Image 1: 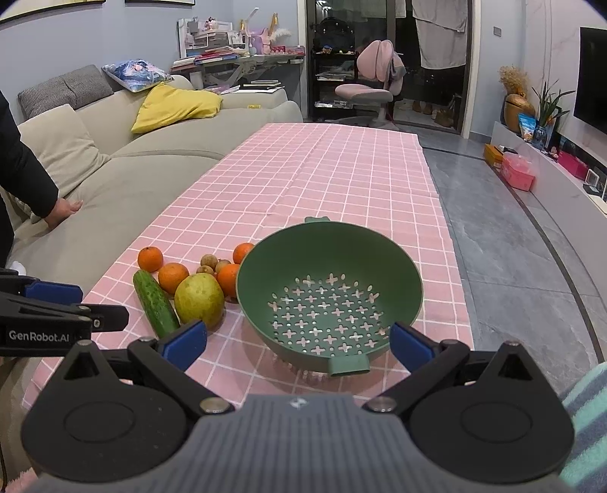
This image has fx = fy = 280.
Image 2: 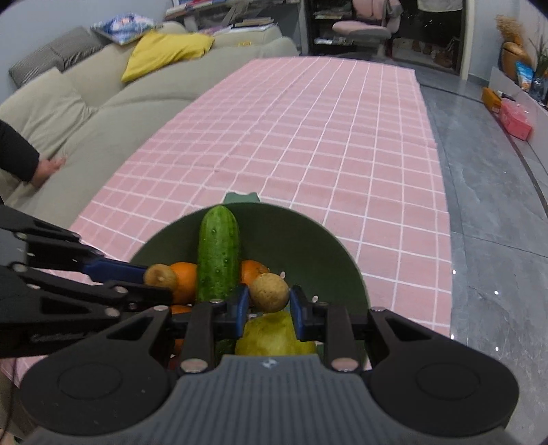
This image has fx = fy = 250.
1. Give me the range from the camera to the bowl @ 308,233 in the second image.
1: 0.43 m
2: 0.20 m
2: 0.20 m
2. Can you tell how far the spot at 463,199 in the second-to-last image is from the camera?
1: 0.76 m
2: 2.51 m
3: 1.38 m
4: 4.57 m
3: 1.38 m
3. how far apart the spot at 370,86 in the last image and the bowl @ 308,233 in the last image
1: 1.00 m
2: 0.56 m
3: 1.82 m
2: 0.56 m
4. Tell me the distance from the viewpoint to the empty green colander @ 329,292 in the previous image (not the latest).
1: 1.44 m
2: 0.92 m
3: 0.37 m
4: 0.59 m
3: 0.37 m
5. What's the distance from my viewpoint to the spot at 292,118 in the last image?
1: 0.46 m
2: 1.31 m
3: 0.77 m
1: 0.46 m
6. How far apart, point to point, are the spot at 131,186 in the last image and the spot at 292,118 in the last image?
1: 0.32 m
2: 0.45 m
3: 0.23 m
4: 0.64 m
1: 0.32 m
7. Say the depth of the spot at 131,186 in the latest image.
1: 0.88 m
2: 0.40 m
2: 0.40 m
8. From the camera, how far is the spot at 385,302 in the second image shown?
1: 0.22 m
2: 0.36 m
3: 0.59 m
1: 0.22 m
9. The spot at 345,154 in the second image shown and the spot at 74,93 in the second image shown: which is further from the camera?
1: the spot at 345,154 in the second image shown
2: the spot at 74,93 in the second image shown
2: the spot at 74,93 in the second image shown
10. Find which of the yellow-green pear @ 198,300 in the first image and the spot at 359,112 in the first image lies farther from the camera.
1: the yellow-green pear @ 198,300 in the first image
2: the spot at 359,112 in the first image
2: the spot at 359,112 in the first image
